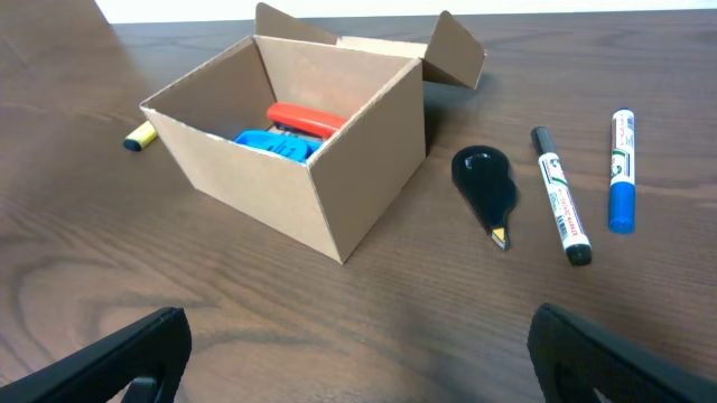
Counting only the direction the gripper points, the pen at (576, 242) is ahead of the jaw tips by 0.132 meters.
Counting only the direction the gripper points, the blue marker at (621, 223) is ahead of the jaw tips by 0.146 meters.
Measured against the claw, the pen at (576, 242) lies right.
